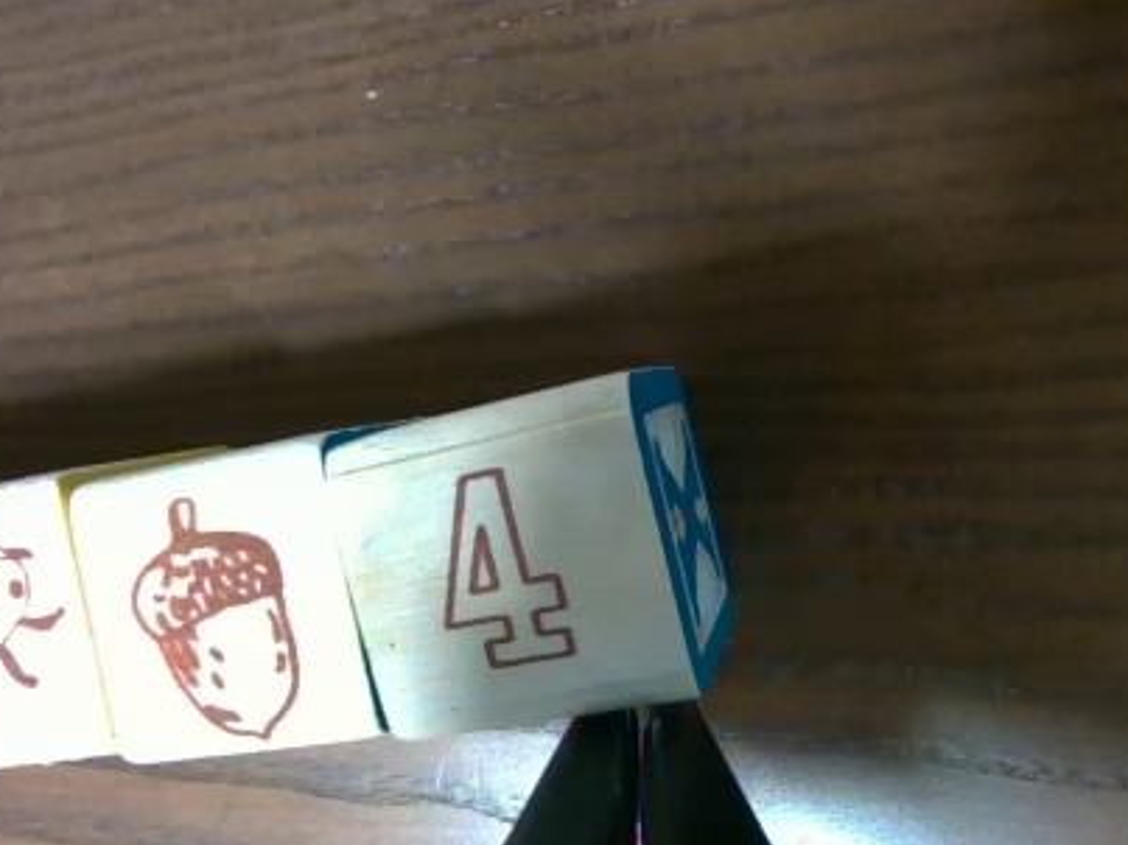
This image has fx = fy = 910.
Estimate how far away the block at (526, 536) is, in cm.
8.3
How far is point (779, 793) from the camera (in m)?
0.109
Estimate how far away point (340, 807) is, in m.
0.122
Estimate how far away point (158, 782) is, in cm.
12.8
